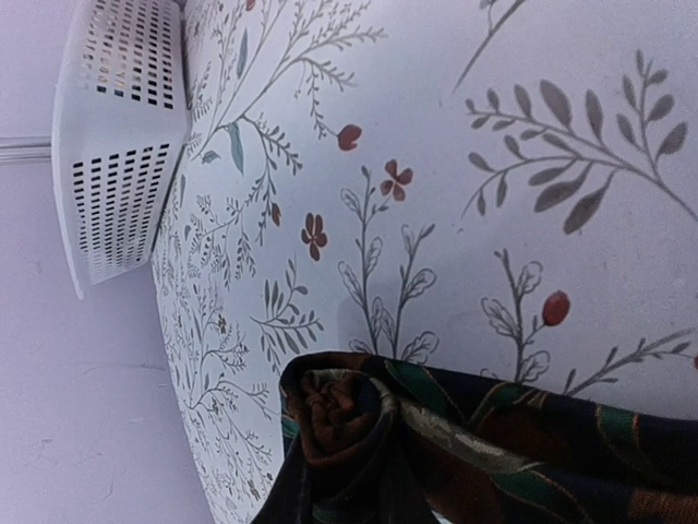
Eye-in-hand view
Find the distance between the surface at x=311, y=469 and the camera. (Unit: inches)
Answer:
2.7 inches
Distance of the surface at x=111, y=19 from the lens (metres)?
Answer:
0.225 metres
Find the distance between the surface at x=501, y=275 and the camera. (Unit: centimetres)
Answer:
8.0 centimetres
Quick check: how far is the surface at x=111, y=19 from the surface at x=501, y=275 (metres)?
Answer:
0.340 metres
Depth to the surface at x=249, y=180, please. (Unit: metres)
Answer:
0.183 metres
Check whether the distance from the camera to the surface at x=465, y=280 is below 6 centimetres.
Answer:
no
